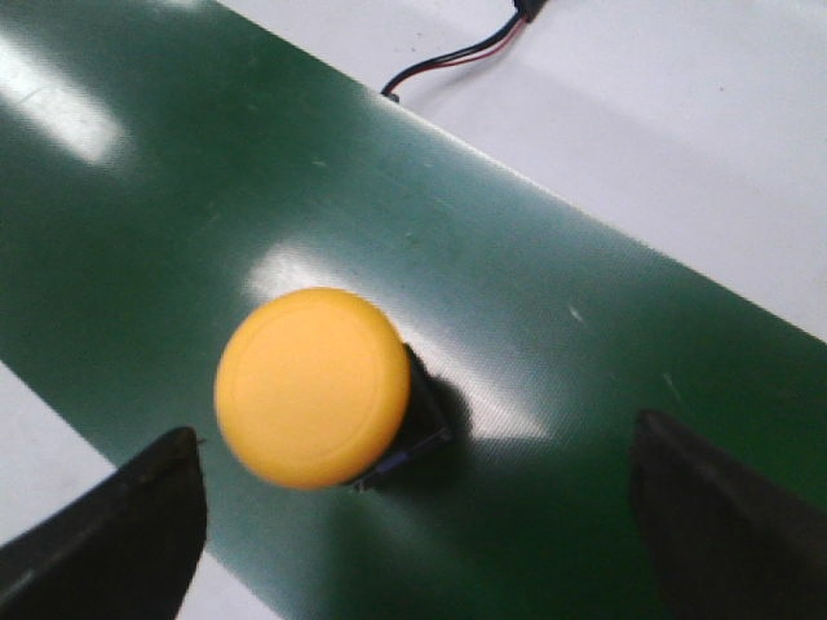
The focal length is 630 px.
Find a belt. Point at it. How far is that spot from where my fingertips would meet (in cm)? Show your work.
Where the fingertips would meet: pixel (425, 469), depth: about 11.7 cm
Belt: pixel (543, 376), depth: about 18.7 cm
Forward = object depth - fingertip depth = 18.7 - 11.7 = 7.0 cm
Right of the fingertips: about 3.6 cm
Down from the fingertips: about -0.8 cm
Distance = sqrt(forward^2 + right^2 + down^2) = sqrt(7.0^2 + 3.6^2 + (-0.8)^2) = 7.9 cm
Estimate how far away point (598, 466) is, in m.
0.179
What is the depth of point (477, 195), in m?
0.204
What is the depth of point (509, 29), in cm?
29.2
